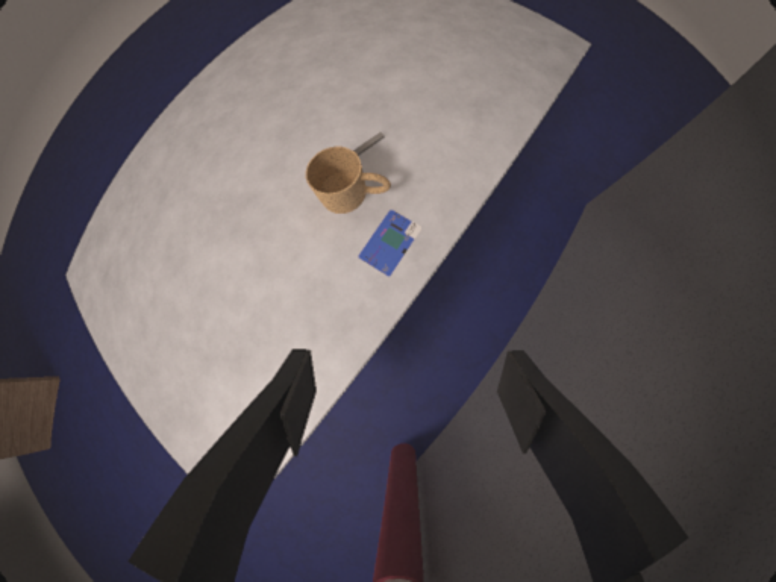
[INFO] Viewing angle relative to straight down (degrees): 8
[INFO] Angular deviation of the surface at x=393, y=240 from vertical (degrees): 90
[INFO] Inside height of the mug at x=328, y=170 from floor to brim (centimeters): 6.4
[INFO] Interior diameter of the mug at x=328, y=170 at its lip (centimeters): 7.1
